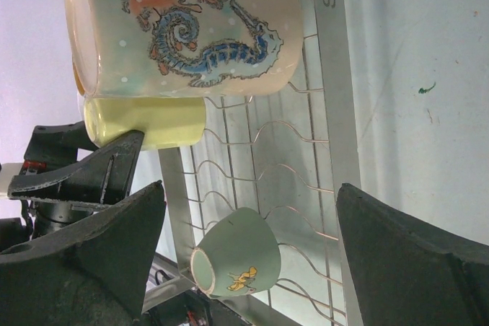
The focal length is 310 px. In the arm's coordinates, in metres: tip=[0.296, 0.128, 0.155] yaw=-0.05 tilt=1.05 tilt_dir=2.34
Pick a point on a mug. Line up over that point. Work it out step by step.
Mug: at (234, 264)
Where the gripper would land: (399, 146)
Error right in the image ≈ -0.091 m
Error up in the image ≈ -0.112 m
Image right, in the arm's axes = (cos(yaw), sin(yaw)) = (cos(-0.05), sin(-0.05)) = (0.999, -0.050)
Image up, in the arm's axes = (-sin(yaw), cos(yaw)) = (0.050, 0.999)
Move = error right × image right + error up × image up = -0.091 × (0.999, -0.050) + (-0.112) × (0.050, 0.999) = (-0.097, -0.107) m
New position = tip + move = (0.296, 0.128) + (-0.097, -0.107) = (0.199, 0.021) m
Length of the move = √((-0.097)² + (-0.107)²) = 0.144 m
Lined up before moving (within 0.02 m)? 0.144 ≥ 0.02, so no
